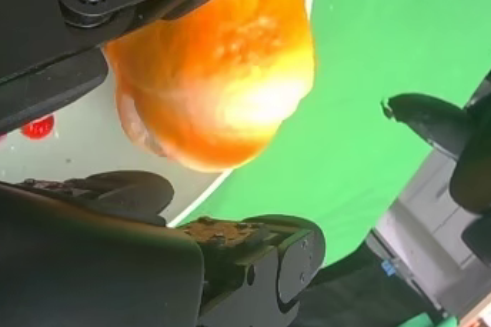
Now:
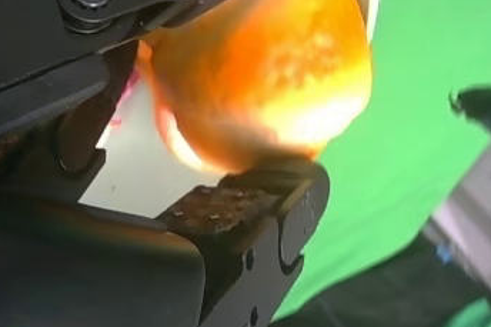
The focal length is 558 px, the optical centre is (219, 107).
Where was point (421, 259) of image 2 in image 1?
[367, 272]
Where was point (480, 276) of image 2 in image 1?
[422, 291]
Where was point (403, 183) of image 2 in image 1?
[348, 189]
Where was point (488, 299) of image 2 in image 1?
[429, 313]
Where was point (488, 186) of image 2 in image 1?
[432, 208]
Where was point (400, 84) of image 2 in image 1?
[346, 92]
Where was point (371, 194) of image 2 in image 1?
[319, 198]
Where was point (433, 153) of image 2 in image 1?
[376, 161]
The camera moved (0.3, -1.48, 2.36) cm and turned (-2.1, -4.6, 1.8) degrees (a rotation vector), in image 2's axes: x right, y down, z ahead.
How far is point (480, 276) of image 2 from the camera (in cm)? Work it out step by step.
Same point in image 1: (422, 291)
Lens distortion: small
With the camera's turn undone = (422, 291) rotated by (2.1, 4.6, -1.8) degrees = (477, 267)
Parallax in y = 267 − 276 = -9 px, too small to triangulate
Estimated depth ≈ 111.8 cm
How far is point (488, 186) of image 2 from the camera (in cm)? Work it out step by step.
Same point in image 1: (432, 208)
Lens distortion: small
With the camera's turn undone = (432, 208) rotated by (2.1, 4.6, -1.8) degrees = (487, 183)
Parallax in y = 183 − 186 = -3 px, too small to triangulate
Estimated depth ≈ 187.8 cm
